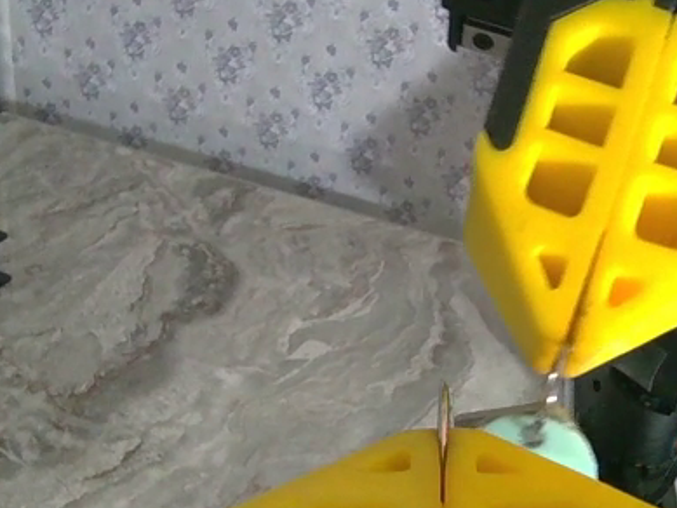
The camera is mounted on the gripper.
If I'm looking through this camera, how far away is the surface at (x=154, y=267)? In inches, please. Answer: 24.0 in
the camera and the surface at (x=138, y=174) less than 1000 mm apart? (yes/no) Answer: yes
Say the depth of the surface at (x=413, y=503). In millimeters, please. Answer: 72 mm
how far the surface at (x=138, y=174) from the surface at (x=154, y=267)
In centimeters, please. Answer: 16.9 cm
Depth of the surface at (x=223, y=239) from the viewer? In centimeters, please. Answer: 66.3 cm
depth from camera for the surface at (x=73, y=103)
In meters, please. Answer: 0.884 m
